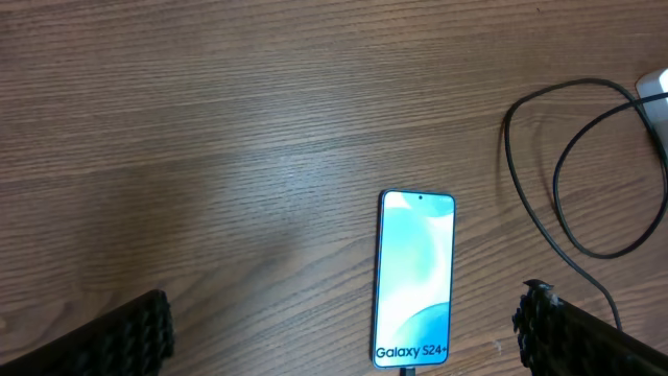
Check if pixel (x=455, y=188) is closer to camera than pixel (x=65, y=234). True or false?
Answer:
false
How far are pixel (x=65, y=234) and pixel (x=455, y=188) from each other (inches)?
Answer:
Straight line: 12.9 in.
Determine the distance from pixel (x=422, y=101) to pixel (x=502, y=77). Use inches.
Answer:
About 4.0 in, straight-line.
